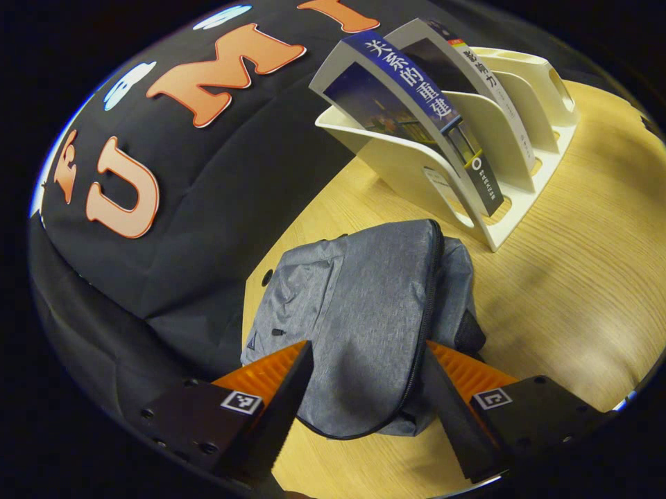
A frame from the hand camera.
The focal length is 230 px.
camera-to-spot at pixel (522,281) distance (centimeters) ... 15
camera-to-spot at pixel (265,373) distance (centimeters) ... 10
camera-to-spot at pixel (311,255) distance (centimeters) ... 38
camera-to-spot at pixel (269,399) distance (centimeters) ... 7
